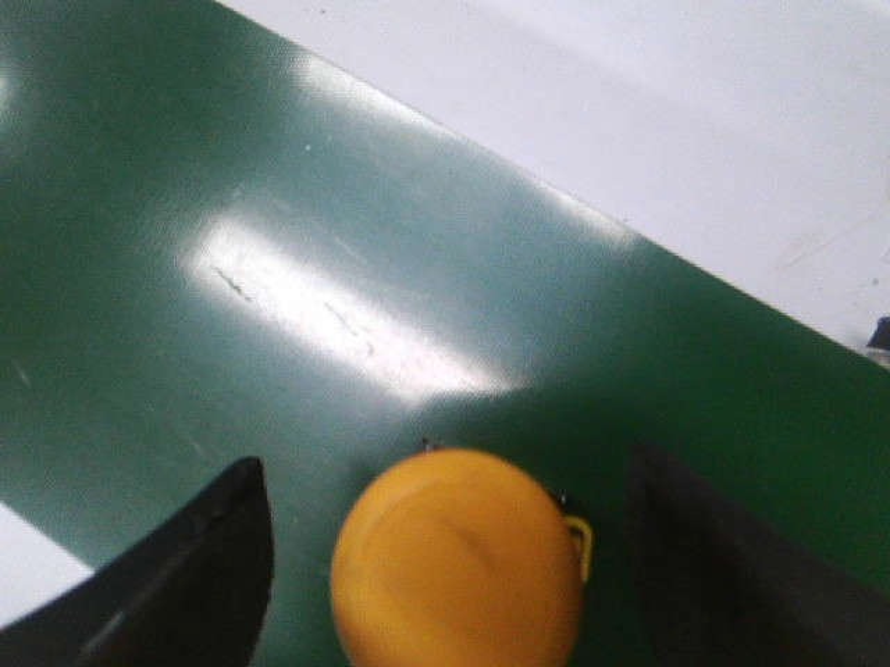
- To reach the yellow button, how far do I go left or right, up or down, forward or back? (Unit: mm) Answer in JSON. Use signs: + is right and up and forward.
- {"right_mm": -1, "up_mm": -1, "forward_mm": -13}
